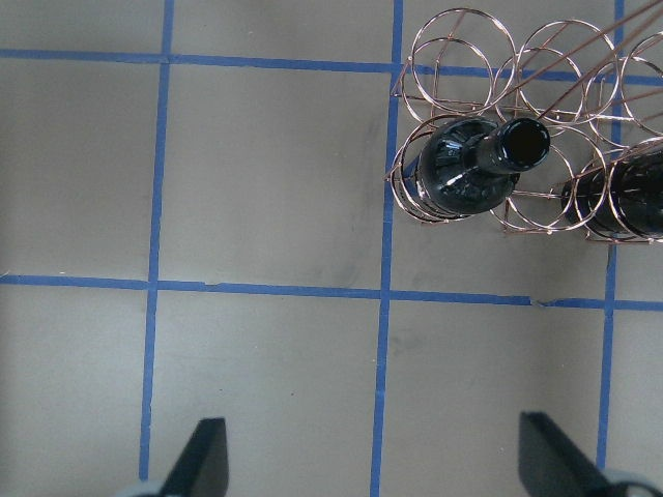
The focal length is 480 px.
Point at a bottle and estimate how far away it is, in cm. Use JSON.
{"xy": [472, 161], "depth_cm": 30.4}
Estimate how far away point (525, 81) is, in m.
0.494
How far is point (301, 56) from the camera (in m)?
0.504
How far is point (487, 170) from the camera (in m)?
0.281
